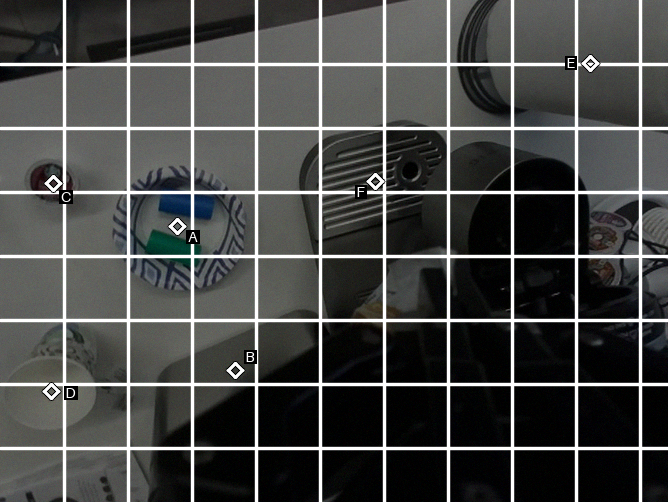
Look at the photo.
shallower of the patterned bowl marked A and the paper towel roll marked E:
the paper towel roll
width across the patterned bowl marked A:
14.8 centimetres
